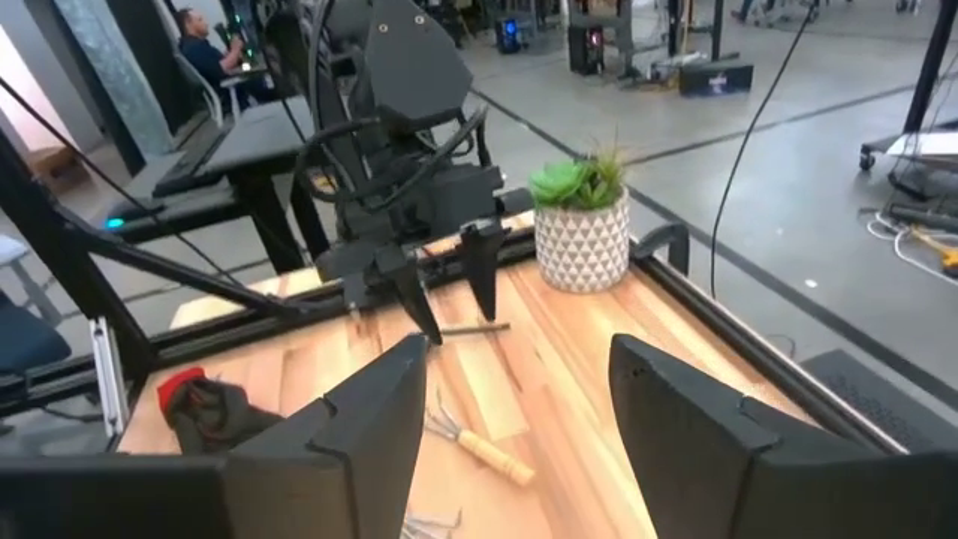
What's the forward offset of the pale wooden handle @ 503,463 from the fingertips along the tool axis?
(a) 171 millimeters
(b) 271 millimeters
b

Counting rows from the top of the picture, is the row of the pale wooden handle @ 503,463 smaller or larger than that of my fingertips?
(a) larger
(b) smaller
a

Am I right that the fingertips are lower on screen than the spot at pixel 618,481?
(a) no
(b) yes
a

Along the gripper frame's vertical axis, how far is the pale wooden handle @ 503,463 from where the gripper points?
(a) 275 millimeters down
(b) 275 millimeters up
a

